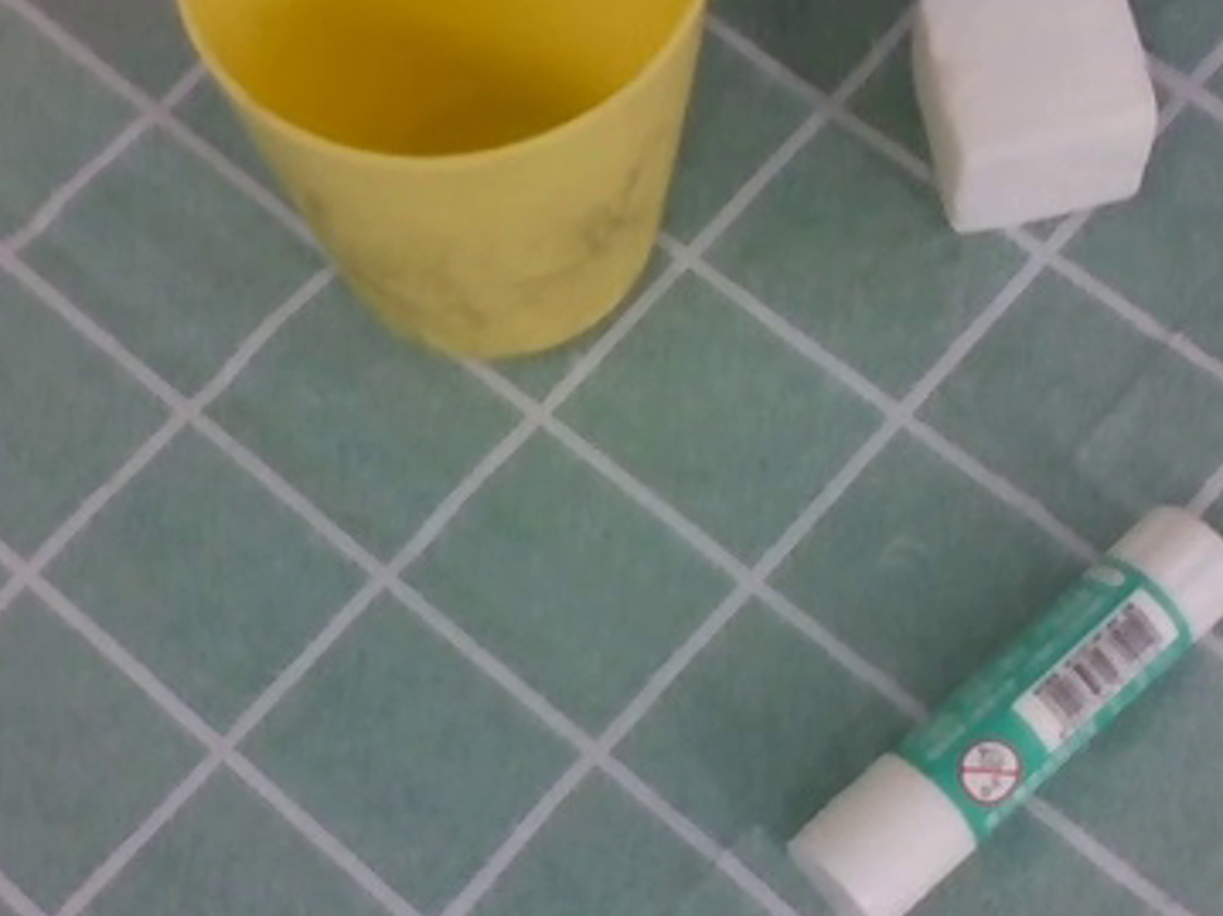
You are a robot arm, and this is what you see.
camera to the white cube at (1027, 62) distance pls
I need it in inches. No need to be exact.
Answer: 14
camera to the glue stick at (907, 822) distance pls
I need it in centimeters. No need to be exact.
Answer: 31
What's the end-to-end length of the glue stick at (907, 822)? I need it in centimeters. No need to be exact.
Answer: 8
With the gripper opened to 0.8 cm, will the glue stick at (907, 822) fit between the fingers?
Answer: no
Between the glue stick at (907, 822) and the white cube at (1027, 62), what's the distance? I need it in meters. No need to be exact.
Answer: 0.13
